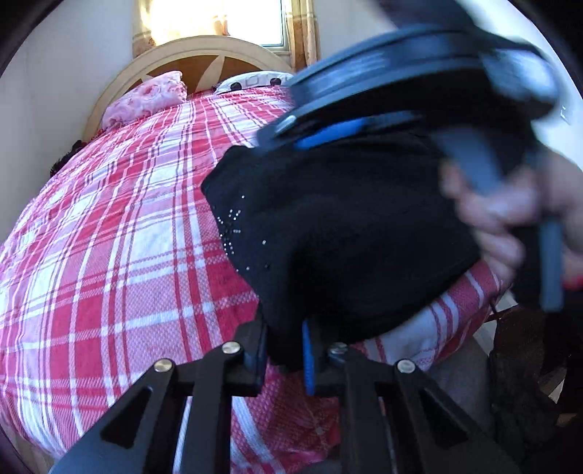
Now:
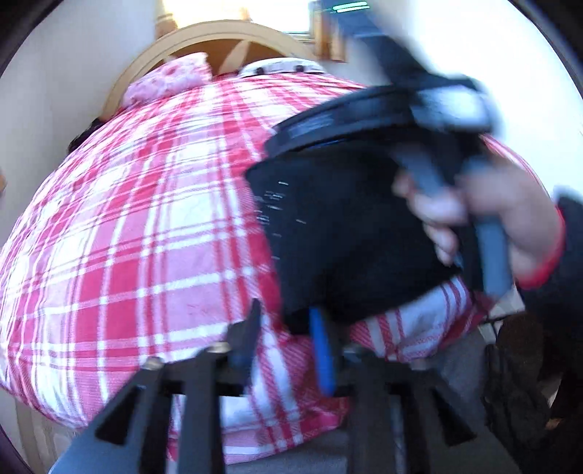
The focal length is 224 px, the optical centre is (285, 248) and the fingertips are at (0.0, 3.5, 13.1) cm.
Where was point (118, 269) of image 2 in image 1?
[85, 305]
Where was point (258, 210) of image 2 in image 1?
[219, 235]
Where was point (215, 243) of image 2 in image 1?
[174, 276]
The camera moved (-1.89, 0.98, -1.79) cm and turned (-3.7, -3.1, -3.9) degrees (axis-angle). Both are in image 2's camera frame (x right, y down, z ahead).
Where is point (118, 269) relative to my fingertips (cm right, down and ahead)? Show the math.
Match in image 1: (85, 305)
Lens distortion: too large to triangulate
Depth: about 15.9 cm
Right of the camera: about -14.8 cm
Down from the camera: about 1.8 cm
Offset = (right, down, depth) - fingertips = (-14.8, 1.8, 15.9) - (0.0, 3.5, 13.1) = (-14.8, -1.7, 2.8) cm
Between the fingers? no
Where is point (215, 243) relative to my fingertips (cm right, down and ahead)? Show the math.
Match in image 1: (174, 276)
Lens distortion: too large to triangulate
Depth: about 17.9 cm
Right of the camera: about -5.8 cm
Down from the camera: about -0.4 cm
Offset = (right, down, depth) - fingertips = (-5.8, -0.4, 17.9) - (0.0, 3.5, 13.1) = (-5.8, -3.9, 4.8) cm
Between the fingers? no
